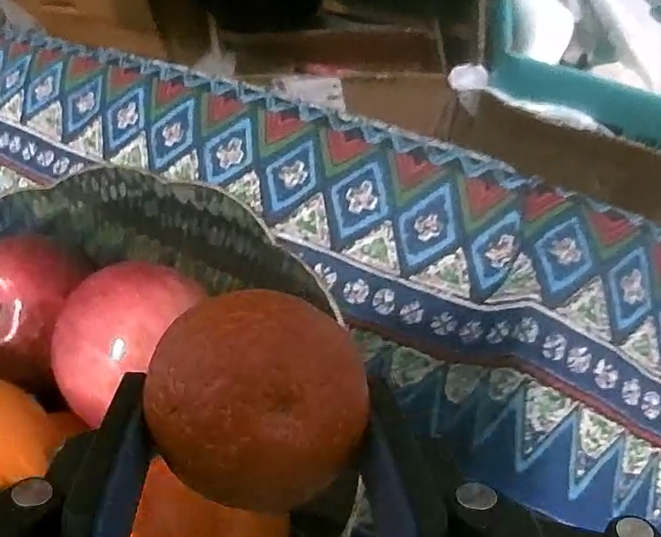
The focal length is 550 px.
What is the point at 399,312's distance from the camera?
0.245 metres

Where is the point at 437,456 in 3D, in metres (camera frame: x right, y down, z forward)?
(0.019, 0.033, 0.093)

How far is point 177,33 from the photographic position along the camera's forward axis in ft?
2.484

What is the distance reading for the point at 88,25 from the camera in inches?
29.75

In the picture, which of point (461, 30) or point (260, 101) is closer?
point (260, 101)

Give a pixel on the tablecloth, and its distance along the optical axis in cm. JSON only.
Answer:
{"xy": [591, 354], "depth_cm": 20.9}

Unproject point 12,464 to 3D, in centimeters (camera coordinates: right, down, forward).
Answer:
(-9.8, 6.3, 14.5)

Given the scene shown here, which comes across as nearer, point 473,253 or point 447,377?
point 447,377

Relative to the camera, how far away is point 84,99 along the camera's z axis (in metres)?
0.308

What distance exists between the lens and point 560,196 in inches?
9.50

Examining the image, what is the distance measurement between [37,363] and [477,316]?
18.8 cm

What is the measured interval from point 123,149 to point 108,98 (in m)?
0.039

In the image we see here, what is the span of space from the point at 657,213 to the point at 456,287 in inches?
10.97

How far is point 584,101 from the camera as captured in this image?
1.113ft

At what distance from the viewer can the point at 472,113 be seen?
15.76 inches

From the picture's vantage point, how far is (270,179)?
0.898 ft

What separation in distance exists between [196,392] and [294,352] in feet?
0.061
